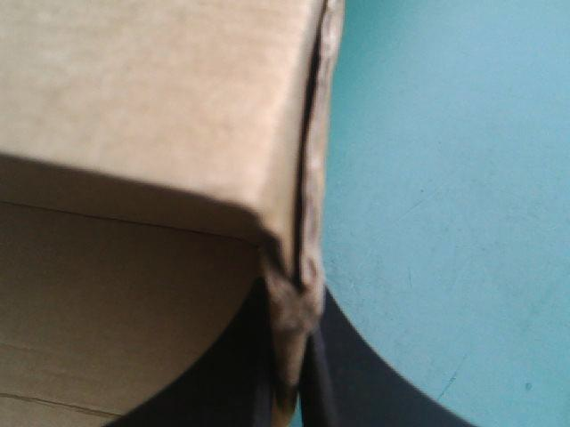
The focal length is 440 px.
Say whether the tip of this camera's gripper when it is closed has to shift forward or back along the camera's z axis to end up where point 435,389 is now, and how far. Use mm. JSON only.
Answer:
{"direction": "forward", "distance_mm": 99}

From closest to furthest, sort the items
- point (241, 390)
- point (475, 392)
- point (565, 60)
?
point (241, 390), point (475, 392), point (565, 60)

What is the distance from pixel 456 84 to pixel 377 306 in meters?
0.168

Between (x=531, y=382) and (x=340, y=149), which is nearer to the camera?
(x=531, y=382)

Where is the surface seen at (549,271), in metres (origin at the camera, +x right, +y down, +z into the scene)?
(0.149, 0.044, 0.250)

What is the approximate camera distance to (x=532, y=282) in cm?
24.7

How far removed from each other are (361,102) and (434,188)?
0.076 m

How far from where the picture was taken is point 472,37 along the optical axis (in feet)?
1.076

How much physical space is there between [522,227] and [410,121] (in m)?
0.094

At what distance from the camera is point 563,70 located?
1.037 ft

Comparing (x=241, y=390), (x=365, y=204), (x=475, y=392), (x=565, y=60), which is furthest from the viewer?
(x=565, y=60)

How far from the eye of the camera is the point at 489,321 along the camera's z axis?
0.778 ft

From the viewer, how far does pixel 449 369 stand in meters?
0.226

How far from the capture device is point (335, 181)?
0.895 feet

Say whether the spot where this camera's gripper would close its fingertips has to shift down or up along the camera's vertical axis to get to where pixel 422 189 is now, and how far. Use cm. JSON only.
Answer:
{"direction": "up", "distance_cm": 3.5}

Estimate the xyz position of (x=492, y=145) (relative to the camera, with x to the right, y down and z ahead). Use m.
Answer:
(0.135, -0.031, 0.287)

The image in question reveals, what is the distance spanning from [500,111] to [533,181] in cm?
5.4

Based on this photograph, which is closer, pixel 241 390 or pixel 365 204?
pixel 241 390

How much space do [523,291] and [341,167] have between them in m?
0.123

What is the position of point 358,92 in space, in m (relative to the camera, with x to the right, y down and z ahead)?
(0.051, -0.070, 0.304)

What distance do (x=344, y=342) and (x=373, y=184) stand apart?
7.68 inches

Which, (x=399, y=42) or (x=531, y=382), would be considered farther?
(x=399, y=42)

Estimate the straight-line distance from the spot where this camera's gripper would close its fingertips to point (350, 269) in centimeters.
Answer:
13.2

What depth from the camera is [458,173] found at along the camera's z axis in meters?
0.277

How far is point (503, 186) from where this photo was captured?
27.3cm

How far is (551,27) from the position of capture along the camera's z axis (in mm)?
335

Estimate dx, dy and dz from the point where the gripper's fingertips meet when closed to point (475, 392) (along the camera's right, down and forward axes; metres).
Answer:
(0.094, 0.068, 0.099)
